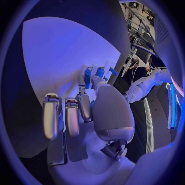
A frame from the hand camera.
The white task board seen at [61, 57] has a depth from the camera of 7.2 centimeters.
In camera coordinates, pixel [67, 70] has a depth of 9.4 centimeters.
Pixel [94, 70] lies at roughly 13.6 centimeters from the camera.
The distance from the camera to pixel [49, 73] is 6.9 centimeters.
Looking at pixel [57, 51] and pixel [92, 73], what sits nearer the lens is pixel [57, 51].
